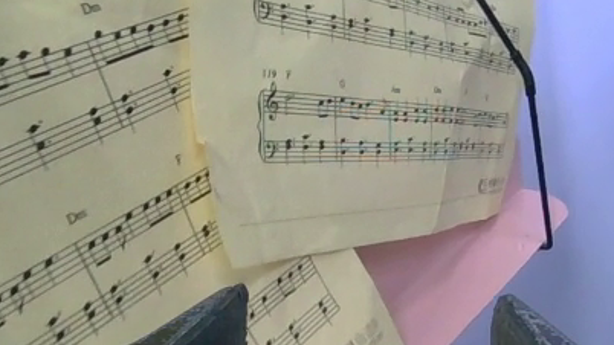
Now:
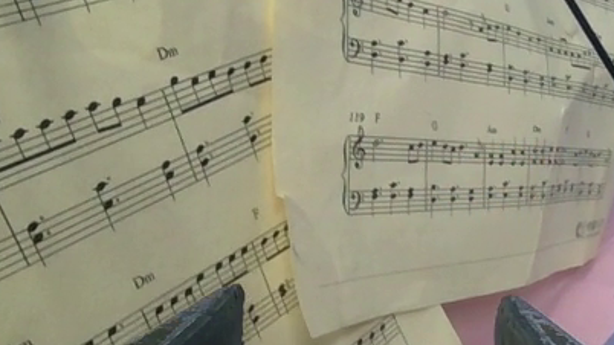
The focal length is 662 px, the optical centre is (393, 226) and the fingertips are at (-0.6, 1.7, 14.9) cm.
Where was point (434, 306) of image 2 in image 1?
[347, 249]
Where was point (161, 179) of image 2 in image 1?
[89, 124]
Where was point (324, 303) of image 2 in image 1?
[245, 242]
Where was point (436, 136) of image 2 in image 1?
[343, 93]
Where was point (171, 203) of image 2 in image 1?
[100, 147]
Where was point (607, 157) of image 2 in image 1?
[504, 120]
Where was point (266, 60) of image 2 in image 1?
[183, 18]
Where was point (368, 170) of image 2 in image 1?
[282, 122]
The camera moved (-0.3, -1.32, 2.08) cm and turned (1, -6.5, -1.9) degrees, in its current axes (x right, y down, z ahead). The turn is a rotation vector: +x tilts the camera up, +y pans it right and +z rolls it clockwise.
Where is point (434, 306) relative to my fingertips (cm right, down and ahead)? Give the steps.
Same point in image 1: (347, 249)
Lens distortion: small
With the camera's turn undone = (347, 249) rotated by (-1, 6.5, 1.9) degrees = (421, 260)
Disparity in y = 260 - 306 = -46 px
Pixels from centre = 260 - 226 = 34 px
Depth = (focal length * move down - pixels from centre * move ahead) / disparity = (662 * (-1.32) - 34 * 2.08) / (-46) = (-873.84 - 70.72) / (-46) = -944.56 / (-46) = 20.5 cm
Right of the camera = (x - centre x) * depth / focal length = (434 - 393) * 20.5 / 662 = 1.3 cm
Down from the camera = (y - centre y) * depth / focal length = (306 - 226) * 20.5 / 662 = 2.5 cm
From the fingertips = (right, down, depth) - fingertips = (1.3, 2.5, 20.5) - (-0.6, 1.7, 14.9) = (1.9, 0.8, 5.6) cm
Between the fingers? no
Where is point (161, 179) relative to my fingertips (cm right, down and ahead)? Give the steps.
Same point in image 1: (89, 124)
Lens distortion: small
With the camera's turn undone = (89, 124) rotated by (-1, 6.5, 1.9) degrees = (180, 132)
Disparity in y = 132 - 179 = -47 px
Pixels from centre = 132 - 226 = -94 px
Depth = (focal length * move down - pixels from centre * move ahead) / disparity = (662 * (-1.32) - (-94) * 2.08) / (-47) = (-873.84 - (-195.52)) / (-47) = -678.32 / (-47) = 14.4 cm
Right of the camera = (x - centre x) * depth / focal length = (161 - 393) * 14.4 / 662 = -5.0 cm
Down from the camera = (y - centre y) * depth / focal length = (179 - 226) * 14.4 / 662 = -1.0 cm
From the fingertips = (right, down, depth) - fingertips = (-5.0, -1.0, 14.4) - (-0.6, 1.7, 14.9) = (-4.4, -2.7, -0.5) cm
Between the fingers? no
